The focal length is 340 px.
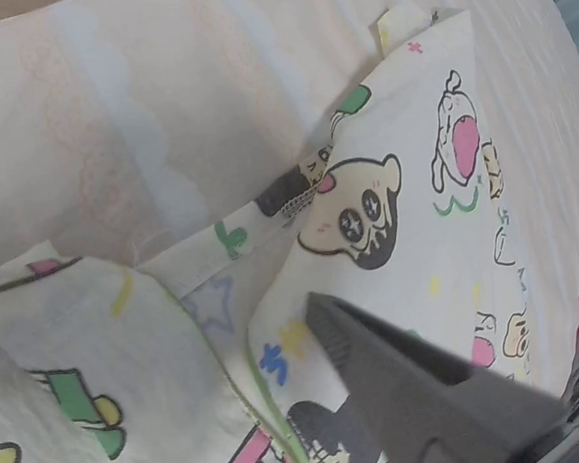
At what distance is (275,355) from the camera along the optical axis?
107mm

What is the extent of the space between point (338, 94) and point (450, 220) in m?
0.077

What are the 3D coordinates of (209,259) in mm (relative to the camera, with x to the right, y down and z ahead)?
(-26, 10, 115)

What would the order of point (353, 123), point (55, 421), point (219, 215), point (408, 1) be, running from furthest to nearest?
point (408, 1) > point (353, 123) > point (219, 215) > point (55, 421)

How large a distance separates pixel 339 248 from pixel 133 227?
69mm

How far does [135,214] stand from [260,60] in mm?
87

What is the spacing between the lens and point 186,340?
101 millimetres

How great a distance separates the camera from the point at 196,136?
0.116m

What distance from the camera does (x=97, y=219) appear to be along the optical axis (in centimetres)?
9.3

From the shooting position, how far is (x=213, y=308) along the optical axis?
113mm

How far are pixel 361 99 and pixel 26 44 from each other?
5.61 inches

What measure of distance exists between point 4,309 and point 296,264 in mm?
89

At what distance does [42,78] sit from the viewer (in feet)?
0.272

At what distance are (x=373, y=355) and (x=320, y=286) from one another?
35mm

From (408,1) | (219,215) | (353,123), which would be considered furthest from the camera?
(408,1)

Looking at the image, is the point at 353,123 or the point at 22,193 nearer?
the point at 22,193

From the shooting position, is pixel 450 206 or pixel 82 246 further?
pixel 450 206

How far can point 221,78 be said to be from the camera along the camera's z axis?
0.124m

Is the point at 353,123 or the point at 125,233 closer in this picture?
the point at 125,233

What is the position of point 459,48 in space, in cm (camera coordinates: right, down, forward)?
(9.8, -8.8, 16.6)

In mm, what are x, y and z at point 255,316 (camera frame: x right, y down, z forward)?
(-10, 28, 113)

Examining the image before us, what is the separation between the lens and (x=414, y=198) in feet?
0.470

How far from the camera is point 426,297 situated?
5.75 inches
